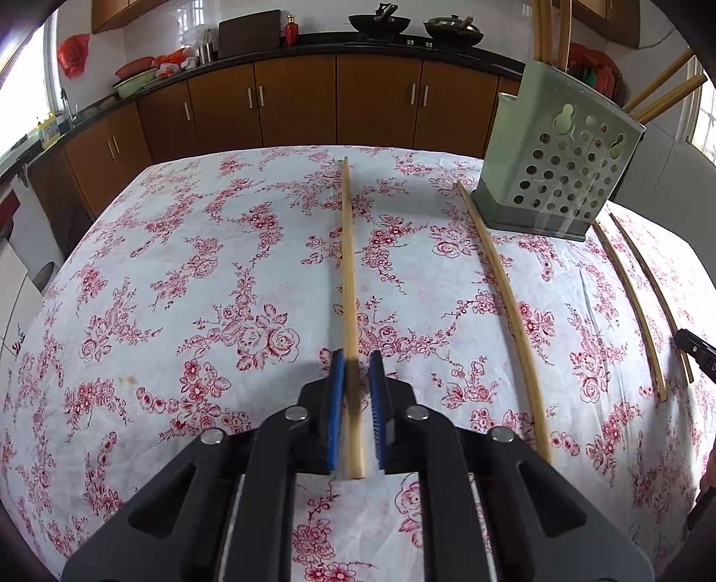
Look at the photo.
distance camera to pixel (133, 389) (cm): 10.9
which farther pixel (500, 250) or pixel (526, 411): pixel (500, 250)
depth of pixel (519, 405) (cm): 11.5
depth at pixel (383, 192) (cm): 22.6
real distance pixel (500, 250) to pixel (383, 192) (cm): 10.8
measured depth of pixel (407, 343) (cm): 13.9
